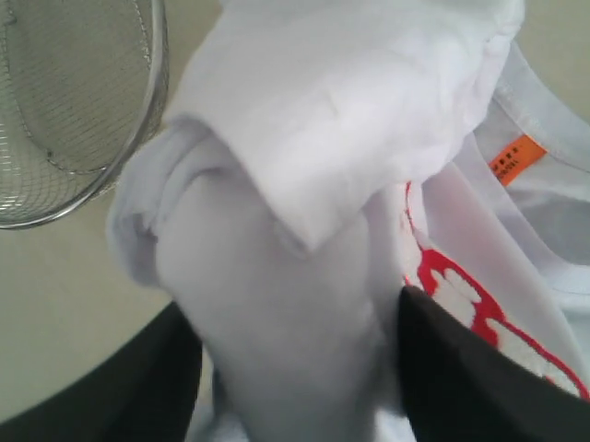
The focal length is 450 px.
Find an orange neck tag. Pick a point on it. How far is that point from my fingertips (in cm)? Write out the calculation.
Where the fingertips would meet: at (299, 329), depth ≈ 12.0 cm
Orange neck tag: at (516, 159), depth ≈ 24.8 cm
Forward = object depth - fingertip depth = 24.8 - 12.0 = 12.8 cm
Right of the fingertips ≈ 11.9 cm
Down from the fingertips ≈ -5.7 cm
Distance = √(forward² + right² + down²) = √(12.8² + 11.9² + (-5.7)²) = 18.4 cm
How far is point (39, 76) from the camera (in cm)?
36.6
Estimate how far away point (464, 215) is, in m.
0.251
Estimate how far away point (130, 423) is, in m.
0.086
